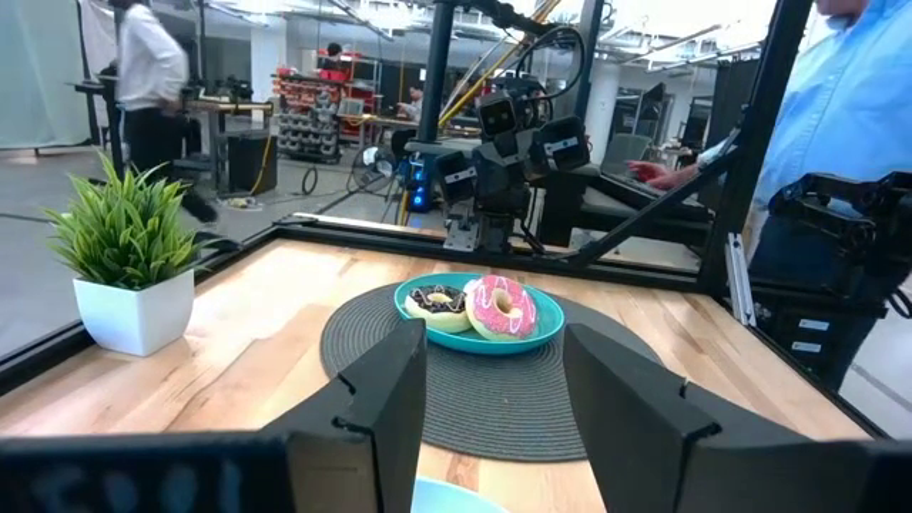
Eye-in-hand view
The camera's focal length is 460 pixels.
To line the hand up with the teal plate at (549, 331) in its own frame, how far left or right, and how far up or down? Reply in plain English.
Go 0.084m right and 0.180m down.
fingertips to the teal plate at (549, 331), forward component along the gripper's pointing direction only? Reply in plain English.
It's 0.341m.
